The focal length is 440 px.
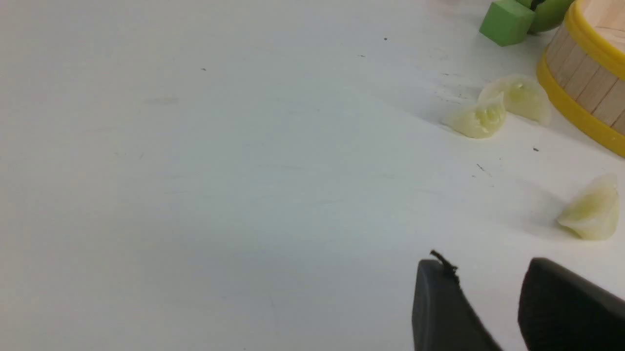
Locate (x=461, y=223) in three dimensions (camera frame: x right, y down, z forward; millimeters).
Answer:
(91, 26, 275)

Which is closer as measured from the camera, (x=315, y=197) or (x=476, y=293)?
(x=476, y=293)

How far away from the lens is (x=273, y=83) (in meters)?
0.35

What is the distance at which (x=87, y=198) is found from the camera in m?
0.24

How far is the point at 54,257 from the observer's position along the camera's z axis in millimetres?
212

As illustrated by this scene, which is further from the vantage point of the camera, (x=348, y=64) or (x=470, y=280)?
(x=348, y=64)

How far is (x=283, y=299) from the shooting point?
217mm

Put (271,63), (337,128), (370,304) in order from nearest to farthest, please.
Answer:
(370,304) < (337,128) < (271,63)

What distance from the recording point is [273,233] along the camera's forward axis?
0.800 ft

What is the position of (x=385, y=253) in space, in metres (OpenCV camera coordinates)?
(0.040, 0.041, 0.248)

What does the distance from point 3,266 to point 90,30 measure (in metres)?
0.22

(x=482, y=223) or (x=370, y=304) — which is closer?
(x=370, y=304)

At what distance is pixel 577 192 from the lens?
316mm

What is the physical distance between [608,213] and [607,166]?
0.07 meters

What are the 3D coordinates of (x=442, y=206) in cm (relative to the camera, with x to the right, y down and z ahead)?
(8.2, 1.7, 28.2)

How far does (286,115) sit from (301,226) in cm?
10.2

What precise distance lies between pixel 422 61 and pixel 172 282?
309 millimetres

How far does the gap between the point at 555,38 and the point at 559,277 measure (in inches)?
15.14

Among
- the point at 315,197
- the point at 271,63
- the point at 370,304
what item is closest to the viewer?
the point at 370,304

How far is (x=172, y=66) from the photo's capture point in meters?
0.34

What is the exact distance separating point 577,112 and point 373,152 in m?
0.20

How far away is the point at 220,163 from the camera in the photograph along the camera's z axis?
275 mm

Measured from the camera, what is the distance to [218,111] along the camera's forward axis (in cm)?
31.0
